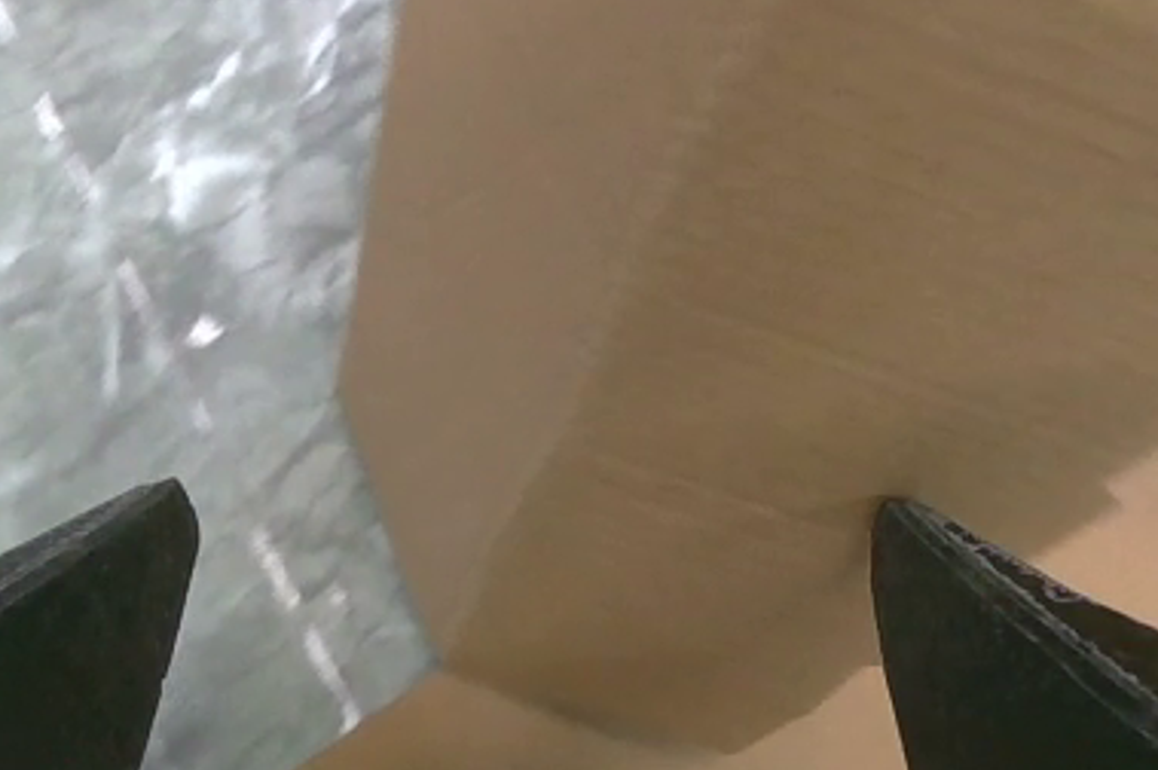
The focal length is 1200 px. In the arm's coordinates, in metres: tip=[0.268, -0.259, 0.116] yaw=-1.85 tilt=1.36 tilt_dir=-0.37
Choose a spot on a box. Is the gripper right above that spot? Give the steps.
Box: pixel (933, 38)
Where the gripper would land: (338, 679)
Gap right in the image ≈ 0.003 m
Gap up in the image ≈ 0.014 m
Image right, in the arm's axes = (cos(yaw), sin(yaw)) = (cos(-1.85), sin(-1.85)) = (-0.276, -0.961)
Image up, in the arm's axes = (-sin(yaw), cos(yaw)) = (0.961, -0.276)
Move = gap right × image right + gap up × image up = 0.003 × (-0.276, -0.961) + 0.014 × (0.961, -0.276) = (0.013, -0.007) m
New position = tip + move = (0.268, -0.259) + (0.013, -0.007) = (0.281, -0.266) m
Length of the move = √(0.013² + (-0.007)²) = 0.015 m
Lined up (within 0.02 m)? 0.015 < 0.02, so yes
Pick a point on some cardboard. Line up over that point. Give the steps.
Cardboard: pixel (811, 190)
Where the gripper would land: (338, 679)
Gap right in the image ≈ 0.004 m
Gap up in the image ≈ 0.013 m
Image right, in the arm's axes = (cos(yaw), sin(yaw)) = (cos(-1.85), sin(-1.85)) = (-0.276, -0.961)
Image up, in the arm's axes = (-sin(yaw), cos(yaw)) = (0.961, -0.276)
Move = gap right × image right + gap up × image up = 0.004 × (-0.276, -0.961) + 0.013 × (0.961, -0.276) = (0.011, -0.007) m
New position = tip + move = (0.268, -0.259) + (0.011, -0.007) = (0.279, -0.266) m
Length of the move = √(0.011² + (-0.007)²) = 0.013 m
Lined up already (within 0.02 m)? 0.013 < 0.02, so yes
